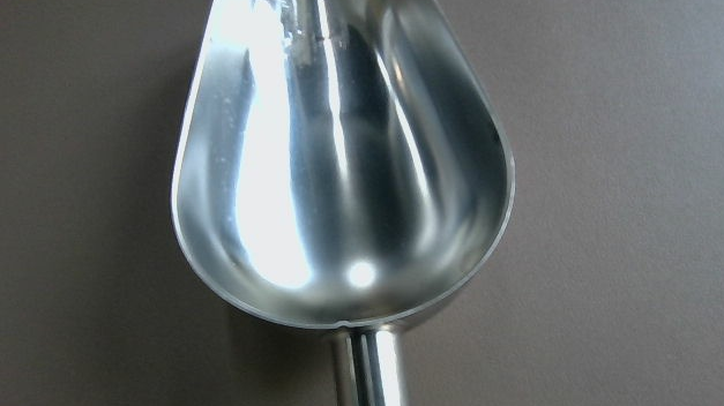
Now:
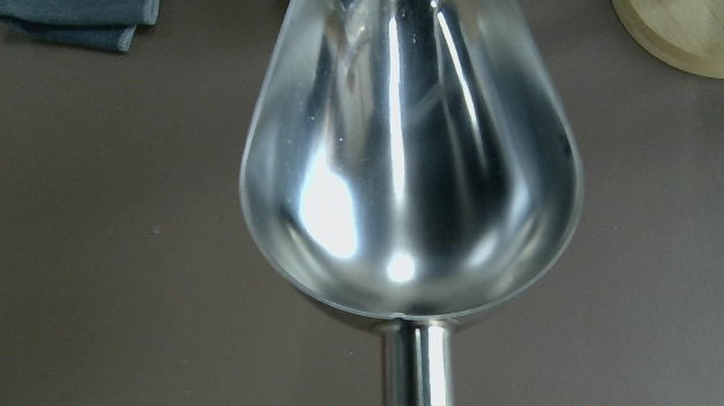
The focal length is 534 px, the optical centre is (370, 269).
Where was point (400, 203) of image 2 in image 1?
moved
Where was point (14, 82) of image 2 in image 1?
out of view
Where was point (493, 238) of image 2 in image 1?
moved
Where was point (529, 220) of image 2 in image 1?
moved
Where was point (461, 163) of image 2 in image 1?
moved
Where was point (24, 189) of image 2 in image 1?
out of view
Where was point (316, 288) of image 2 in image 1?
moved
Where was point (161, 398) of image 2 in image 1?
out of view
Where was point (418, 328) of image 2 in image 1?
moved
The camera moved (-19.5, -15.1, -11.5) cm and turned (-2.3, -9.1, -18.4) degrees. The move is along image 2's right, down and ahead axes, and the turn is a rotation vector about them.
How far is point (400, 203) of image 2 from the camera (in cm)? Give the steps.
Same point in image 1: it moved, so can't triangulate
Depth by eye ≈ 14.2 cm
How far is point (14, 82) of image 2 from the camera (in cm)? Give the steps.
Same point in image 1: out of view, so can't triangulate
Depth by eye ≈ 41.7 cm
